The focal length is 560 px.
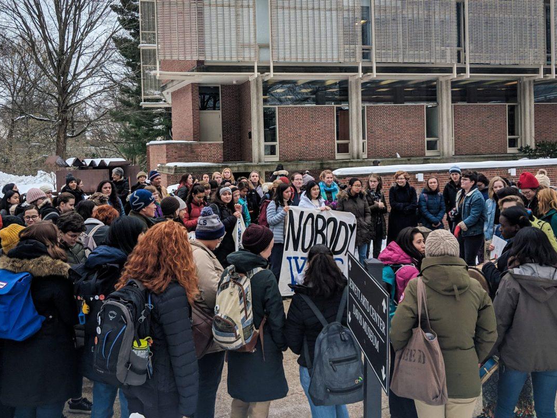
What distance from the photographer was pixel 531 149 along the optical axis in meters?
26.1

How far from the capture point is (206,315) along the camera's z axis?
449 centimetres

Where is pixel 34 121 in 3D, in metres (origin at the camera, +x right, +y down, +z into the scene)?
(-17.00, -6.10, 38.82)

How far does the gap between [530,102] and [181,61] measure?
1644cm

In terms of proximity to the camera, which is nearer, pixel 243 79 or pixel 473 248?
pixel 473 248

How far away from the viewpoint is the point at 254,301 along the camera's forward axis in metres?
4.36

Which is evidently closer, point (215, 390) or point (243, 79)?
point (215, 390)

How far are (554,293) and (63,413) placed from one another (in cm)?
469

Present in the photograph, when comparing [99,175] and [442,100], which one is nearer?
[99,175]

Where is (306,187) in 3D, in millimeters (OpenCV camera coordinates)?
(468, -367, 9430)

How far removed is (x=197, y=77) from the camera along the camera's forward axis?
76.3ft

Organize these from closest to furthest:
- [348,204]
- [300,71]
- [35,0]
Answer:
[348,204] → [300,71] → [35,0]

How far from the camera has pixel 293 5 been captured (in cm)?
2219

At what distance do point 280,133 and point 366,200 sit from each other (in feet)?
46.9

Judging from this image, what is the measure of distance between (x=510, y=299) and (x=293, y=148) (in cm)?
2023

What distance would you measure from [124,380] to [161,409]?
40cm

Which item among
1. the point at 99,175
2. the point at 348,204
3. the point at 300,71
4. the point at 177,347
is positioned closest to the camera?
the point at 177,347

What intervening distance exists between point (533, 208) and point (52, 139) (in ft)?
126

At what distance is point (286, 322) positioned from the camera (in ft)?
14.4

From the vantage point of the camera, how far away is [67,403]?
583 cm

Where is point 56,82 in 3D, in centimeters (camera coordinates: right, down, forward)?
(-1263, -719, 3161)

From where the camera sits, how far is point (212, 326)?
4.34m

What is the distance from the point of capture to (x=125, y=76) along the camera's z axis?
111 feet
